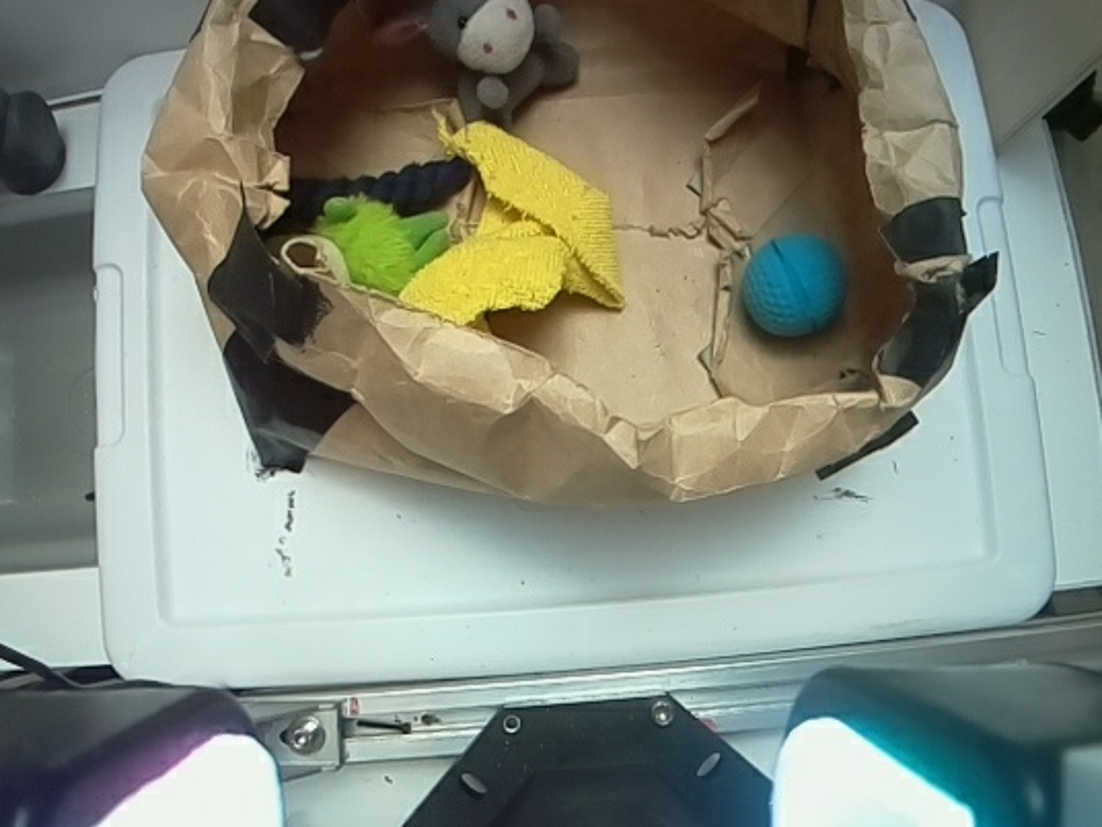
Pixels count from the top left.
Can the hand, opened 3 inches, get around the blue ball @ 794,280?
yes
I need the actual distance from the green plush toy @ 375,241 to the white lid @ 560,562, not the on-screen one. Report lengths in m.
about 0.152 meters
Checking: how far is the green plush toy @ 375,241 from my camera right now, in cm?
about 27.1 centimeters
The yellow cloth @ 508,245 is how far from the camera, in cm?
about 26.2 centimeters
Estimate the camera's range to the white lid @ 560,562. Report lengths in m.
about 0.289 meters
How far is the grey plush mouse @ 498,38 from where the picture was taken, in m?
about 0.259 meters
